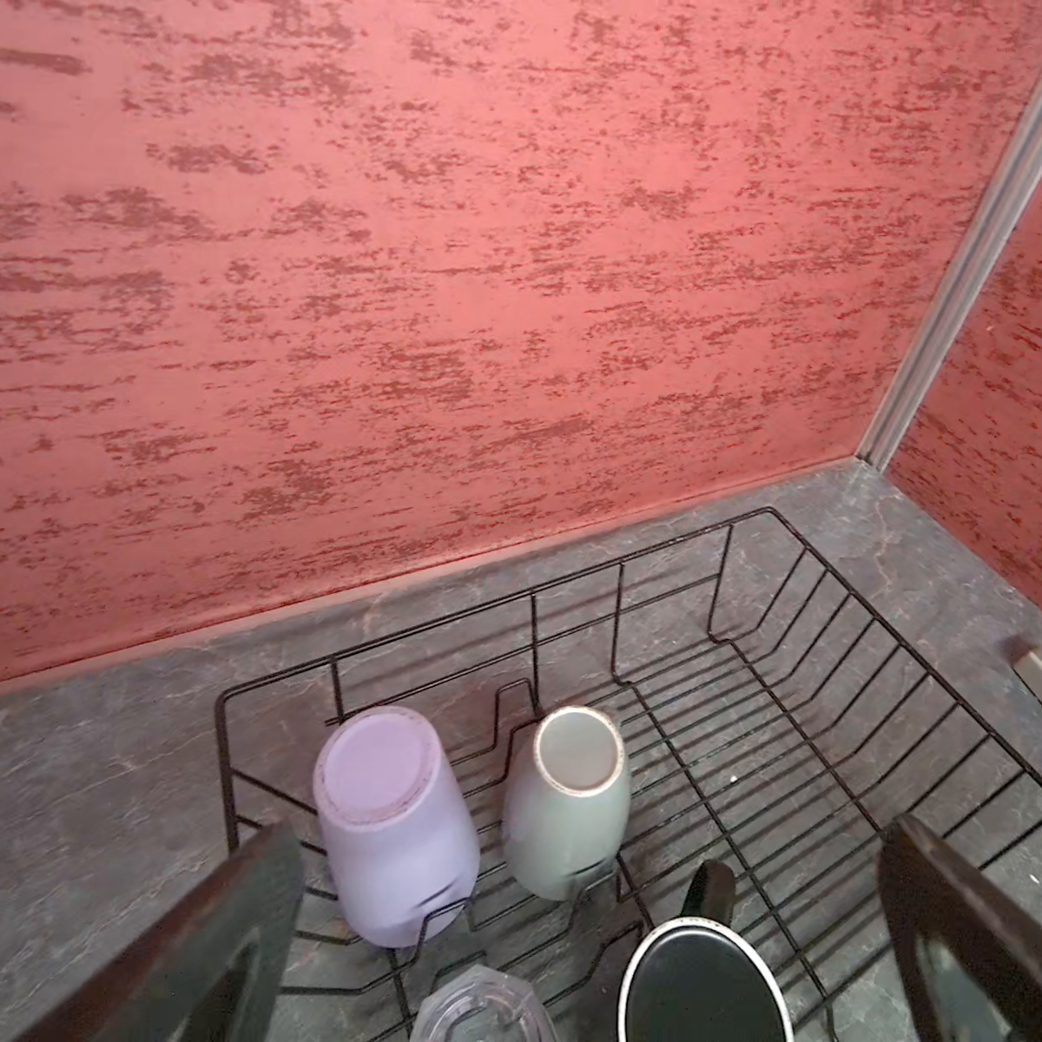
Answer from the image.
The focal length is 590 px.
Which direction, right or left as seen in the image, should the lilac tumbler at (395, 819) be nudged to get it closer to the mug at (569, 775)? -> Right
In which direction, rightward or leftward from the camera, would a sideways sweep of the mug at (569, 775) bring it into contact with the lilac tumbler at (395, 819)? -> Leftward
